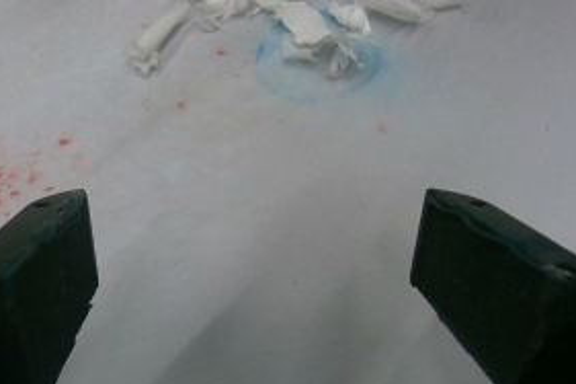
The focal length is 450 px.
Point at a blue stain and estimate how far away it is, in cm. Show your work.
Pixel: (296, 81)
Endpoints: (256, 56), (379, 80)
Size in the image = sqrt((379 - 256)**2 + (80 - 56)**2) = 125 px
Physical size ~ 4.6 cm
Depth = focal length * physical size / size in the image = 450 * 4.6 / 125 = 16.6 cm
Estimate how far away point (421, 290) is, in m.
0.109
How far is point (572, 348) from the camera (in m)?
0.072
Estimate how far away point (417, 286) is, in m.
0.113
